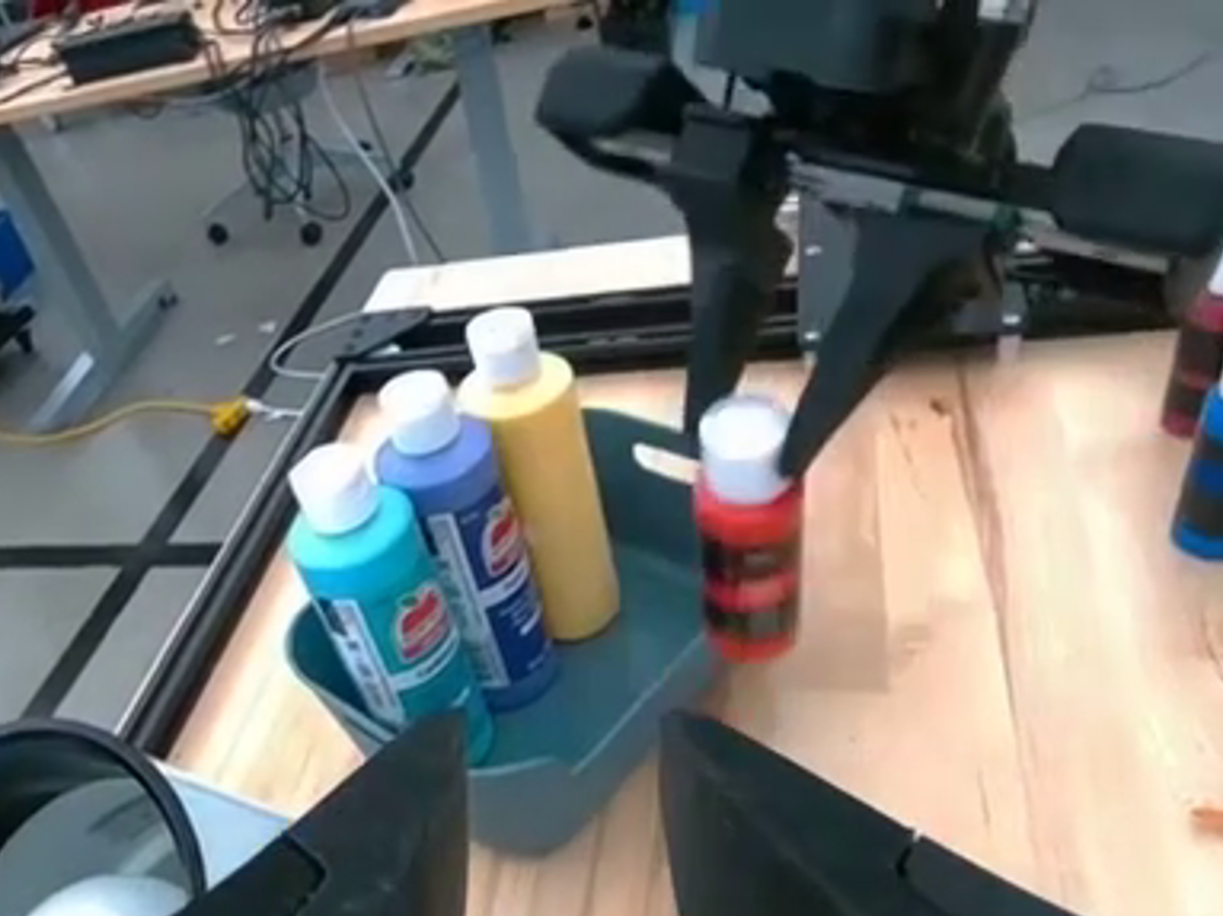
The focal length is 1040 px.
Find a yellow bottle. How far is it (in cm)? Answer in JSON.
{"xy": [541, 480], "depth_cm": 44.1}
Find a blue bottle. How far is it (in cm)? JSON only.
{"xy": [464, 547], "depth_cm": 41.7}
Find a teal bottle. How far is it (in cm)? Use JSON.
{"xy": [372, 592], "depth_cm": 38.5}
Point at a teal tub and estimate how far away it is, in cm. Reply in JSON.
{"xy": [560, 719], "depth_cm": 47.3}
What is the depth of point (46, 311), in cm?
322.8
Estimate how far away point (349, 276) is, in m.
2.973
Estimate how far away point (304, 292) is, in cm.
295.6
